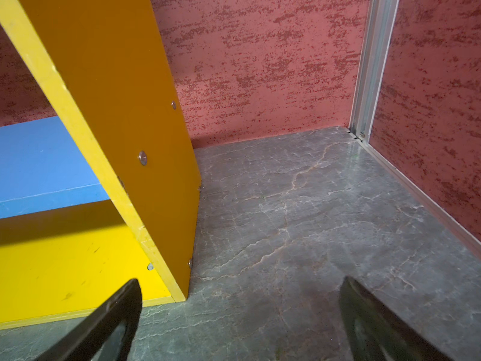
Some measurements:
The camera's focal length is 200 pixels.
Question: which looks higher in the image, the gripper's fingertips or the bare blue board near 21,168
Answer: the bare blue board near 21,168

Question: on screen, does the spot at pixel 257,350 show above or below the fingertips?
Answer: below

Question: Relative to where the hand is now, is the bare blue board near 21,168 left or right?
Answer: left

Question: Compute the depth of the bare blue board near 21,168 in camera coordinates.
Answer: 16.1 centimetres

